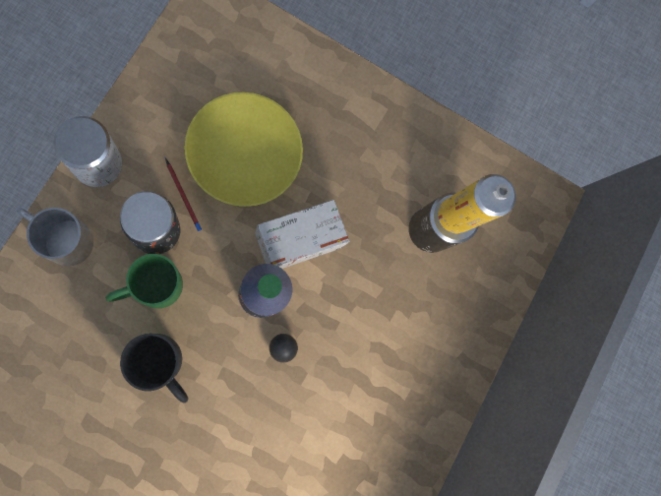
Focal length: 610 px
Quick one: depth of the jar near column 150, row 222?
80.0 centimeters
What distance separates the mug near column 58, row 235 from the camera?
88.2 centimeters
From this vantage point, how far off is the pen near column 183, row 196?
92.0 centimeters
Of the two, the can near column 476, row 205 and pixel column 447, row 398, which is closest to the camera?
the can near column 476, row 205
